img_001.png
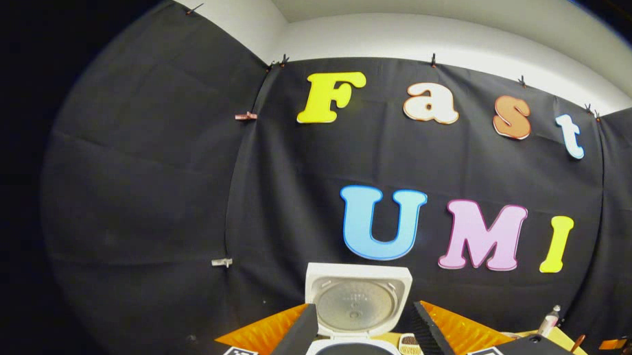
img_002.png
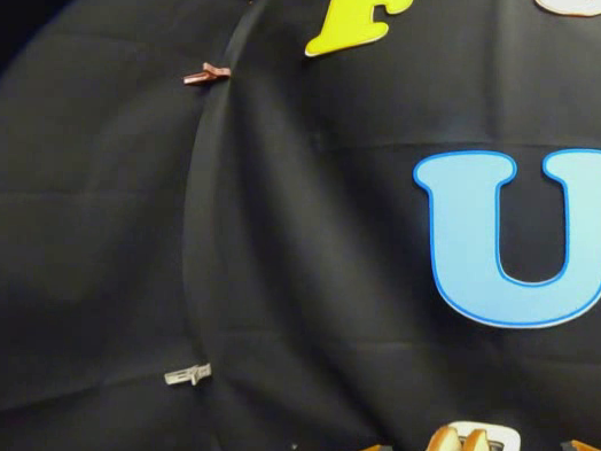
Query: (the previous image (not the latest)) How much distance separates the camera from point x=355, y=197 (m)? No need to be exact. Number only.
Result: 0.83
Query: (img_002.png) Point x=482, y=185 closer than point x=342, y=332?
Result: Yes.
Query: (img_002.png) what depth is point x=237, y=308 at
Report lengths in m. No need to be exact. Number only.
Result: 0.75
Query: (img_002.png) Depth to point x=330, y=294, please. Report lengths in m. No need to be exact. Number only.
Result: 0.64
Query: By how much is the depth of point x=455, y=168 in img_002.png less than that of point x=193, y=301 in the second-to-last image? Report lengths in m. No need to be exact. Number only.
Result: 0.15
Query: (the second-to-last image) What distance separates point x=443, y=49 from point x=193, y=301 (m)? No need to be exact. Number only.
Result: 1.78
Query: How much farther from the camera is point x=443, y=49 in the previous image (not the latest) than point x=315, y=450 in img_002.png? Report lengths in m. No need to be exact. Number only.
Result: 0.16
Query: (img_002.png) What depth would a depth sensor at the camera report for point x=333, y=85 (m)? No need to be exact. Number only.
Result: 0.67
